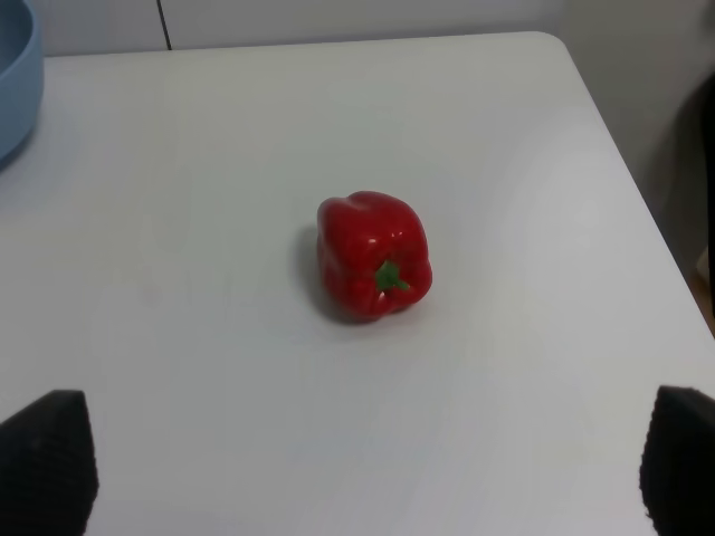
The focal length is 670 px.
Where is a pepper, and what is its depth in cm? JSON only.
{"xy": [372, 256], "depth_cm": 42.0}
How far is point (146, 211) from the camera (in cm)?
52.4
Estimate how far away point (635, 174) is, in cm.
91.9
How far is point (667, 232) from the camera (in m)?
1.03
